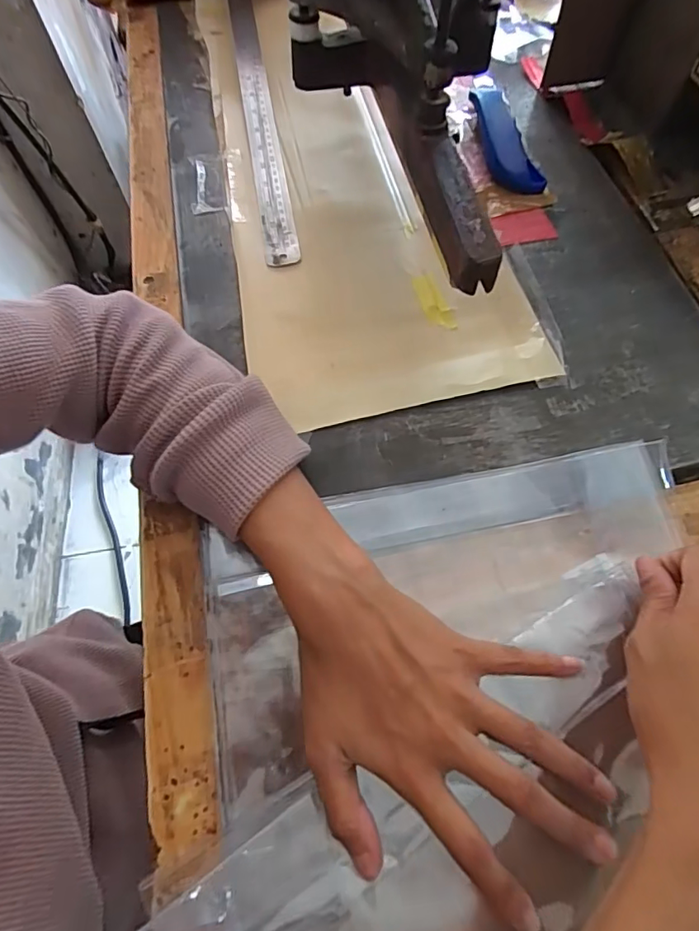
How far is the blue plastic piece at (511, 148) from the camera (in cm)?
47.8
